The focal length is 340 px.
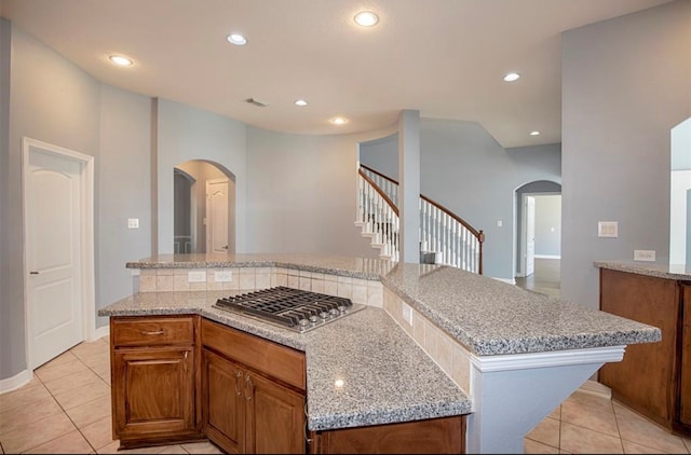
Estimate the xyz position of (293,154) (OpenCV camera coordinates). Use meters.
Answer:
(-0.88, -1.22, 5.62)

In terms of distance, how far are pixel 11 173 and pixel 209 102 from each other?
2.22m

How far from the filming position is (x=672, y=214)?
7.53ft

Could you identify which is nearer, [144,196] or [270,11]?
[270,11]

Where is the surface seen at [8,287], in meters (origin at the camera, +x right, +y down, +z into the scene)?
(-2.53, 0.45, 2.52)

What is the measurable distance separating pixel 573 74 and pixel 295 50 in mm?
2219

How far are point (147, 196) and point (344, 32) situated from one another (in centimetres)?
300

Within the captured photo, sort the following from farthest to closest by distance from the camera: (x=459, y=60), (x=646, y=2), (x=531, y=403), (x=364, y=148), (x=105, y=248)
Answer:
(x=364, y=148), (x=105, y=248), (x=459, y=60), (x=646, y=2), (x=531, y=403)

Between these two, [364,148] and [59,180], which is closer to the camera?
[59,180]

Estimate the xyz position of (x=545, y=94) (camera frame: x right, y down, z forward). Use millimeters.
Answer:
(2321, -1545, 3885)

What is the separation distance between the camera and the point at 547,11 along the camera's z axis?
91.4 inches

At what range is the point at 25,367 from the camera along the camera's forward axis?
104 inches

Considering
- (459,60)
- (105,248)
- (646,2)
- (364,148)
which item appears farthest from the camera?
(364,148)

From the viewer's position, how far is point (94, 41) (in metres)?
2.79

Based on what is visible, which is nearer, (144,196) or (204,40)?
(204,40)

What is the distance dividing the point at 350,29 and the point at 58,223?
10.4ft

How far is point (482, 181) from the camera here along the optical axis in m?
6.77

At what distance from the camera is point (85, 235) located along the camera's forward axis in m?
3.42

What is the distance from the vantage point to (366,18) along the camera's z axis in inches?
95.3

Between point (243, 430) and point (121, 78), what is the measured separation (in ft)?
12.1

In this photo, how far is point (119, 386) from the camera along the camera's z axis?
5.80 ft

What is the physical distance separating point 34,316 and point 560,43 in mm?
4953

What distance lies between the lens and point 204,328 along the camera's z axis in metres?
1.79
